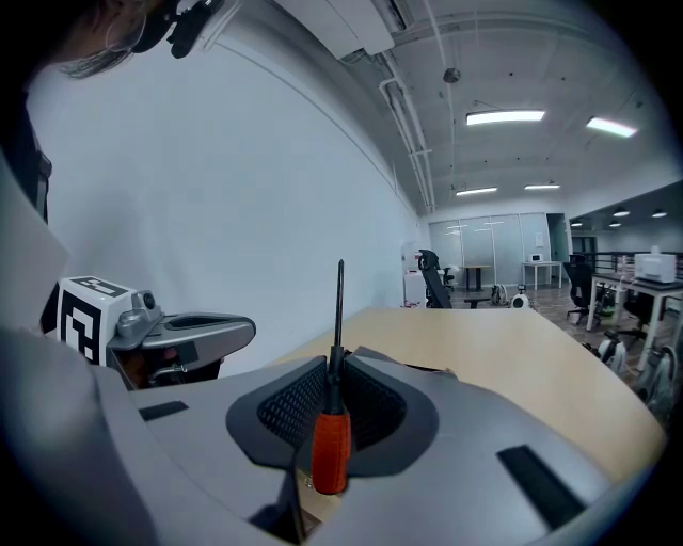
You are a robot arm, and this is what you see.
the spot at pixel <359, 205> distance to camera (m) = 1.18
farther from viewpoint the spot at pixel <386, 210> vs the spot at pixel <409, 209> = spot at pixel <409, 209>
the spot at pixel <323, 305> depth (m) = 0.78
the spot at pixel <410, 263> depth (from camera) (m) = 2.19
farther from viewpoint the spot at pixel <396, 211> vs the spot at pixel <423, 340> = spot at pixel <396, 211>
